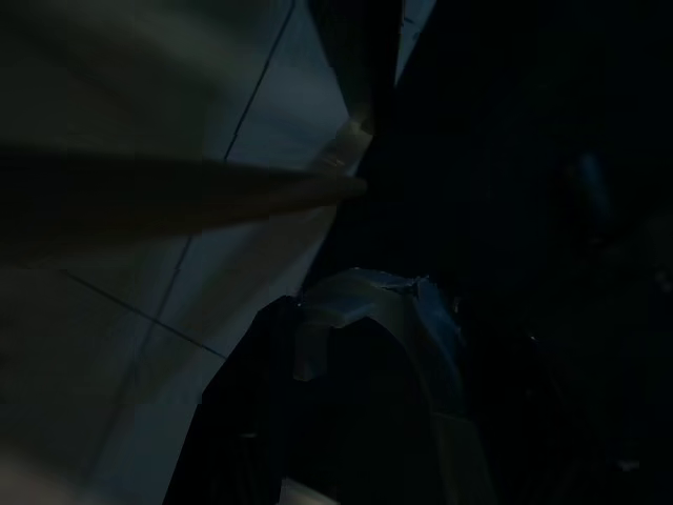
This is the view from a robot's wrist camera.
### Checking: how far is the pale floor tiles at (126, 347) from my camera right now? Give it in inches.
32.2 inches

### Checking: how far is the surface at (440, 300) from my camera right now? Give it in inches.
4.0 inches

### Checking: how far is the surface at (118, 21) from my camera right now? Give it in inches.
32.2 inches

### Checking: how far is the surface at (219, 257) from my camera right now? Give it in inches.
29.7 inches

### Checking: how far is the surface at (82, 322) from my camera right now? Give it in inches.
32.6 inches

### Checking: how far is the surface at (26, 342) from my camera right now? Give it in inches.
33.1 inches

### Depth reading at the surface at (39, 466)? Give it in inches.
33.8 inches

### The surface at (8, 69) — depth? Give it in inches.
33.6 inches

